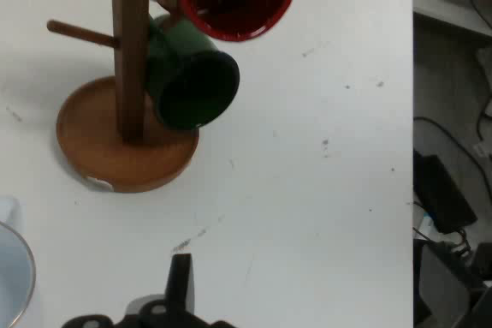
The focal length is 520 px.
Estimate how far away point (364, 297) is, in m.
0.528
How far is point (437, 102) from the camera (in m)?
1.446
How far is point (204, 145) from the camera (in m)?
0.563
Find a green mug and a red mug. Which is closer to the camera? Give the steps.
Green mug: at (192, 79), depth ≈ 51.4 cm
Red mug: at (228, 20), depth ≈ 38.6 cm
Depths: 38.6 < 51.4
Closer: red mug
